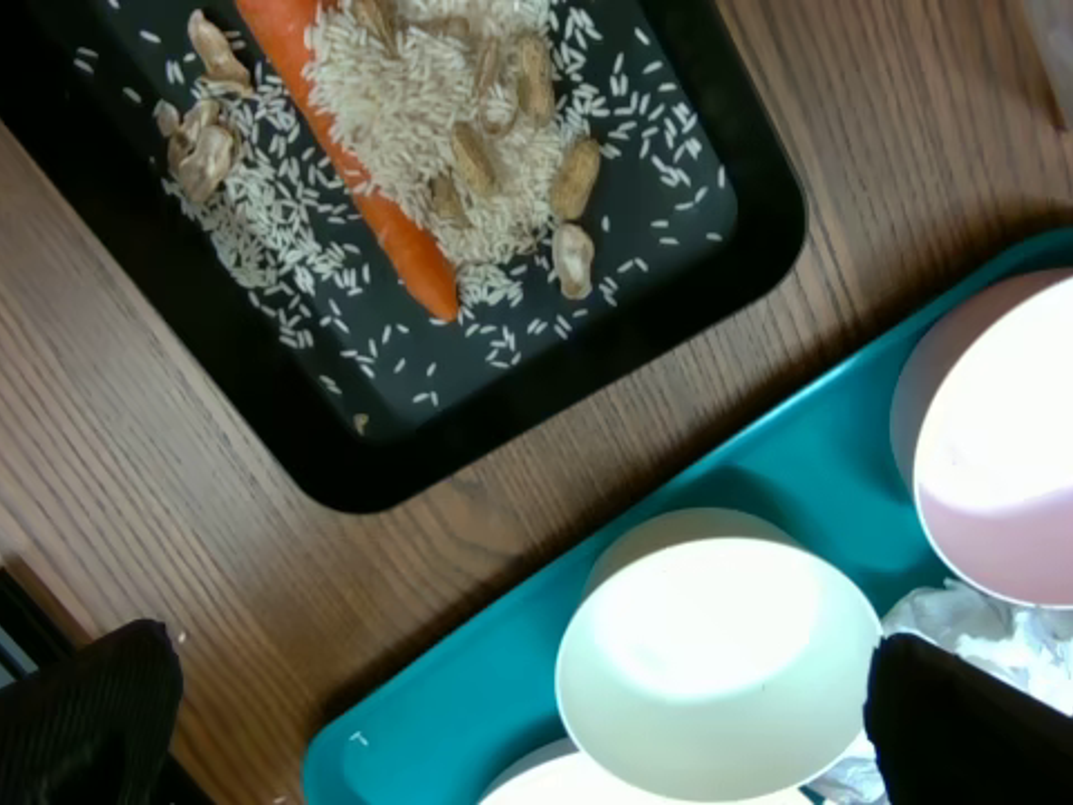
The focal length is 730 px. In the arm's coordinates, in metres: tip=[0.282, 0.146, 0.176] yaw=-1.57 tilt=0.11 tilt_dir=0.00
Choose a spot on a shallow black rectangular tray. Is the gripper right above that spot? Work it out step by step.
Shallow black rectangular tray: pixel (92, 146)
Spot straight below the gripper: (524, 329)
Offset right in the picture: about -0.140 m
Offset up in the picture: about 0.062 m
Picture right, in the arm's axes = (cos(yaw), sin(yaw)) = (cos(-1.57), sin(-1.57)) = (0.001, -1.000)
Picture up, in the arm's axes = (-sin(yaw), cos(yaw)) = (1.000, 0.001)
Move = offset right * picture right + offset up * picture up = -0.140 * (0.001, -1.000) + 0.062 * (1.000, 0.001) = (0.062, 0.140) m
Target = tip + move = (0.282, 0.146) + (0.062, 0.140) = (0.344, 0.286) m
Distance to move = sqrt(0.062^2 + 0.140^2) = 0.153 m
Lined up (within 0.02 m)? 0.153 >= 0.02, so no
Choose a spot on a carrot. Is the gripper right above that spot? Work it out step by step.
Carrot: pixel (278, 36)
Spot straight below the gripper: (524, 329)
Offset right in the picture: about -0.072 m
Offset up in the picture: about 0.092 m
Picture right, in the arm's axes = (cos(yaw), sin(yaw)) = (cos(-1.57), sin(-1.57)) = (0.001, -1.000)
Picture up, in the arm's axes = (-sin(yaw), cos(yaw)) = (1.000, 0.001)
Move = offset right * picture right + offset up * picture up = -0.072 * (0.001, -1.000) + 0.092 * (1.000, 0.001) = (0.092, 0.072) m
Target = tip + move = (0.282, 0.146) + (0.092, 0.072) = (0.374, 0.218) m
Distance to move = sqrt(0.092^2 + 0.072^2) = 0.117 m
Lined up (within 0.02 m)? 0.117 >= 0.02, so no
